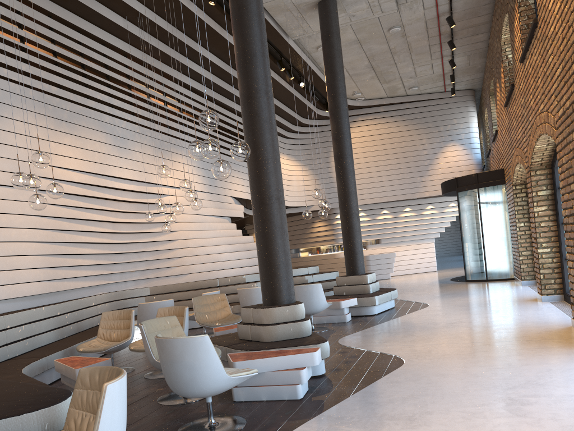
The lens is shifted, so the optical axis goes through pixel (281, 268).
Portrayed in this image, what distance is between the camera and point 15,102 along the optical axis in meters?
6.59

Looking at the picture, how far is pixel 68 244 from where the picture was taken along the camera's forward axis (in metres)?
7.55

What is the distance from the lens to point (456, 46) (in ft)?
42.3

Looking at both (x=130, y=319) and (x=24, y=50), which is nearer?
(x=130, y=319)

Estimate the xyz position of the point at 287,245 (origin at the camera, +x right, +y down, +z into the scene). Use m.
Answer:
(0.07, -0.26, 5.48)

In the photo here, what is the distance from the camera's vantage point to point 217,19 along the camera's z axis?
31.6 ft

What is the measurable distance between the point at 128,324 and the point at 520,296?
278 inches

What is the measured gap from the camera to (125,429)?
2.42m

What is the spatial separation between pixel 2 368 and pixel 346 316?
5.15 m

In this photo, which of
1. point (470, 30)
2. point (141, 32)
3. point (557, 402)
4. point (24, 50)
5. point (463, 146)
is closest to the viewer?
point (557, 402)

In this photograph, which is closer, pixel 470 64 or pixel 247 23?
pixel 247 23

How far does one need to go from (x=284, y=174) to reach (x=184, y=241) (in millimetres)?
7271

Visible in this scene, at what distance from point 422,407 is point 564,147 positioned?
3753 millimetres

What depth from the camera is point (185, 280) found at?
10.3 metres

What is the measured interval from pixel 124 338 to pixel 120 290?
344 cm

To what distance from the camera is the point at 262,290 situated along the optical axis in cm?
553

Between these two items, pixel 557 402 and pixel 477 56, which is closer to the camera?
pixel 557 402

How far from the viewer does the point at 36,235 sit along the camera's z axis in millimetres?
6776

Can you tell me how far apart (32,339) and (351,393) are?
14.5 ft

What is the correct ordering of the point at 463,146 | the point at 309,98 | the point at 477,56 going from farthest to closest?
1. the point at 463,146
2. the point at 309,98
3. the point at 477,56

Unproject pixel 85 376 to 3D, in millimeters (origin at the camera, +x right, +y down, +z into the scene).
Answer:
(-1058, 582, 2672)

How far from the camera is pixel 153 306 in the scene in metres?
7.54

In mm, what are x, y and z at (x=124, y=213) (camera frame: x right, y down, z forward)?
(-2855, -1011, 9013)
